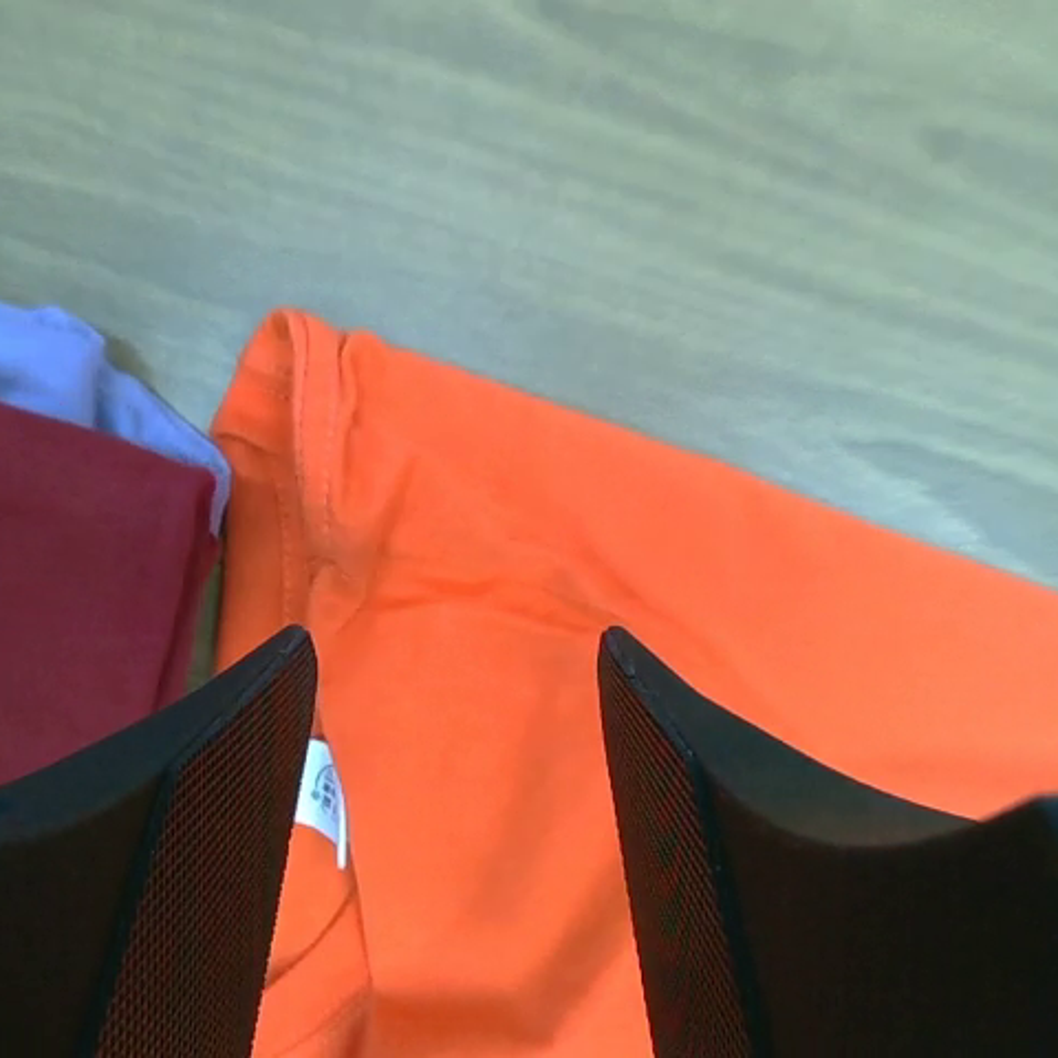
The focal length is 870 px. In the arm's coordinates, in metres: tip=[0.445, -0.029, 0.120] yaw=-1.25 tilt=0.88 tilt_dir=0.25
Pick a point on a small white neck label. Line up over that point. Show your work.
Small white neck label: at (322, 799)
Spot straight below the gripper: (438, 609)
Error right in the picture ≈ -0.031 m
Error up in the picture ≈ -0.053 m
Picture right, in the arm's axes = (cos(yaw), sin(yaw)) = (cos(-1.25), sin(-1.25)) = (0.315, -0.949)
Picture up, in the arm's axes = (-sin(yaw), cos(yaw)) = (0.949, 0.315)
Move = error right × picture right + error up × picture up = -0.031 × (0.315, -0.949) + (-0.053) × (0.949, 0.315) = (-0.060, 0.013) m
Goal = tip + move = (0.445, -0.029) + (-0.060, 0.013) = (0.385, -0.016) m
Length of the move = √((-0.060)² + 0.013²) = 0.061 m
Lined up already (within 0.02 m)? 0.061 ≥ 0.02, so no
